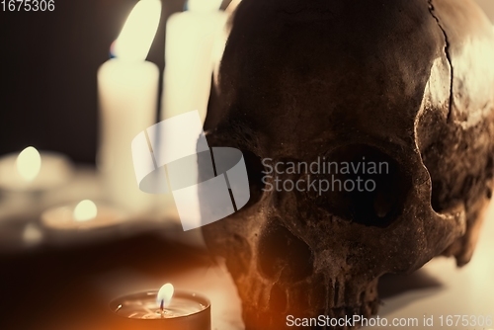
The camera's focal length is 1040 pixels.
Now find how far the lit candle at (80, 218) is from the candle flame at (29, 163). Use mm. No need to be exact.
The segment joining the candle flame at (29, 163) and the lit candle at (80, 218) has a length of 38 mm.

Now find how far the spot at pixel (189, 60) is from the spot at pixel (447, 178). Use mm. No need to be exact.
The segment joining the spot at pixel (447, 178) and the spot at pixel (189, 60) has a length of 142 mm.

Now find how far the spot at pixel (301, 15) is from the spot at pixel (165, 98). Use mm. No need to be exact.
The segment joining the spot at pixel (165, 98) and the spot at pixel (301, 15) has a length of 123 mm.

The lit candle at (80, 218) is how far from the camera, in mm? No need to be exact.
In this image, the depth of the lit candle at (80, 218) is roughly 482 mm.

Report the depth value at the candle flame at (29, 163). Use mm. No need to be exact.
Seen from the camera, the candle flame at (29, 163) lies at a depth of 461 mm.

How far does the spot at pixel (447, 178) lie from the point of view of this shot, in mm? No need to be exact.
The spot at pixel (447, 178) appears at a camera distance of 402 mm.

